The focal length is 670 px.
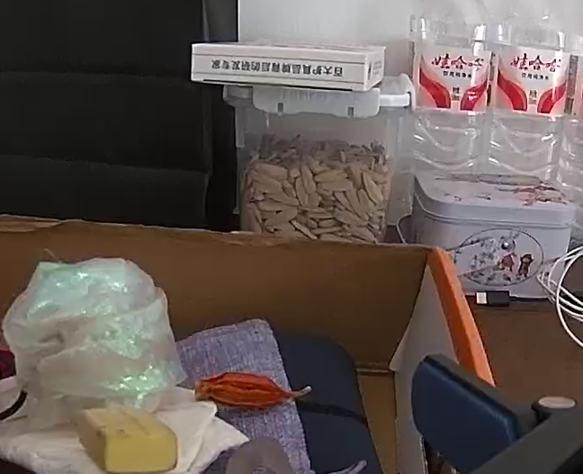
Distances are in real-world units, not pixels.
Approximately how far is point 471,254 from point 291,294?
150 mm

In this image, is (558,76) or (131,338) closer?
(131,338)

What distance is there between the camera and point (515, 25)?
1.513 ft

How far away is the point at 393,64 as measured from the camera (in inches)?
20.35

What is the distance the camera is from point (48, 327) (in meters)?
0.21

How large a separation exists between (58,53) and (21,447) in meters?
0.31

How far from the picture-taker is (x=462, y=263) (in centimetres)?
41.8

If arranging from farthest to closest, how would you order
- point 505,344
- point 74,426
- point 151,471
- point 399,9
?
point 399,9, point 505,344, point 74,426, point 151,471

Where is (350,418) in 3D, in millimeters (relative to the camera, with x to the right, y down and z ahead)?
(23, 69, 249)

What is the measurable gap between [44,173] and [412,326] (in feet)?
0.94

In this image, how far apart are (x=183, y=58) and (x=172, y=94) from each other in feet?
0.09

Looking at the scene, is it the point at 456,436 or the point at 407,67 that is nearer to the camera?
the point at 456,436

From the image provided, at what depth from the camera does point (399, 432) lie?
280mm

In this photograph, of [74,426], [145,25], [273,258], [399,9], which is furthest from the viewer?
[399,9]

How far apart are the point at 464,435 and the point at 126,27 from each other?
14.71 inches

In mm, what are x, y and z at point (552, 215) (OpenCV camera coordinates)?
(171, -12, 413)

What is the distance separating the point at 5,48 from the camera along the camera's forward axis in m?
0.43

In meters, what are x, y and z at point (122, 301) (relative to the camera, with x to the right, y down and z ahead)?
(-0.056, 0.022, 0.221)

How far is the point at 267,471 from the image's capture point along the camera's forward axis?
195 millimetres

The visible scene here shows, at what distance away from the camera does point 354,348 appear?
0.33 meters

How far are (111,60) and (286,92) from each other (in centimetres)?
12.3

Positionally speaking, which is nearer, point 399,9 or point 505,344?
point 505,344

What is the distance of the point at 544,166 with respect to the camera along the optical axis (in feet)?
1.59
